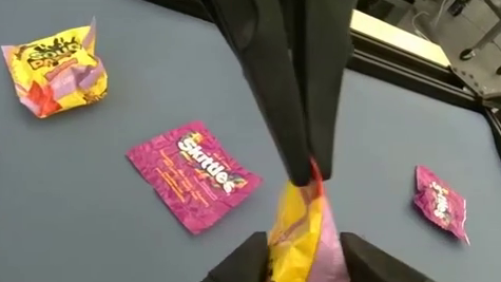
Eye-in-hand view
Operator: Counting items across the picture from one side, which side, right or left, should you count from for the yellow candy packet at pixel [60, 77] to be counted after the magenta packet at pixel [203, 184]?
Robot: right
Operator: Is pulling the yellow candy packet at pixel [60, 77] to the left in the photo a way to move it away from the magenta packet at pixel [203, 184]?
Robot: yes
